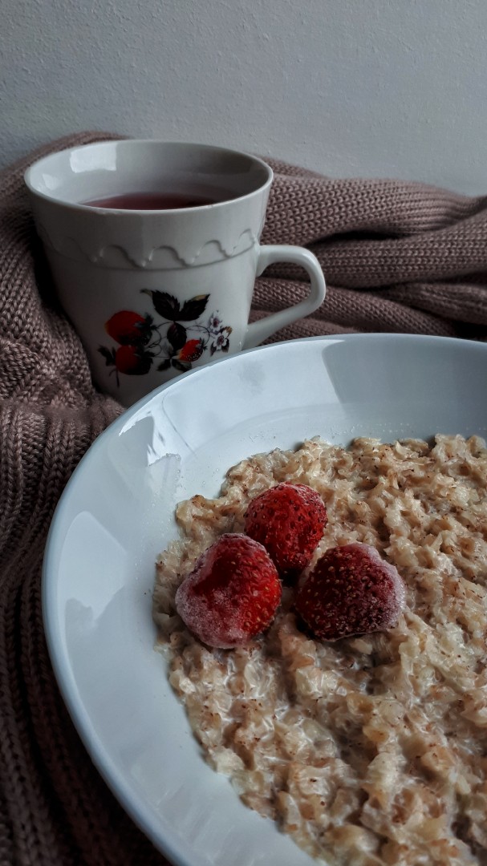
1. Which has more distance from the camera: the red strawberry located at x=229, y=592 or the mug rim?
Between the red strawberry located at x=229, y=592 and the mug rim, the one that lies farther from the camera is the mug rim.
2. How far is the white ceramic mug from where the picture was taken (inches)?
By my estimate, the white ceramic mug is 14.3 inches from the camera.
3. How far do you reckon the red strawberry located at x=229, y=592 is from the mug handle located at x=298, y=309 (inches)?
The red strawberry located at x=229, y=592 and the mug handle located at x=298, y=309 sit about 5.6 inches from each other.
4. Guess how far pixel x=459, y=374 is from the lens. In inches, please.
The distance from the camera to pixel x=459, y=374 comes out to 15.3 inches.
5. Seen from the camera, which is farther off, the mug handle or pixel x=415, y=710?
Checking the mug handle against pixel x=415, y=710, the farther from the camera turns out to be the mug handle.
6. In this picture, how far from the camera is pixel x=342, y=88 (inches)?
The camera is separated from pixel x=342, y=88 by 18.9 inches.
7. If I'm looking through this camera, how far away is pixel x=236, y=616 (inches)?
The distance from the camera to pixel x=236, y=616 is 11.9 inches.
8. How far is the white ceramic mug located at x=160, y=253 to the mug rim located at x=148, y=210 (inches)?
The mug rim located at x=148, y=210 lies at a distance from the white ceramic mug located at x=160, y=253 of about 0.6 inches.
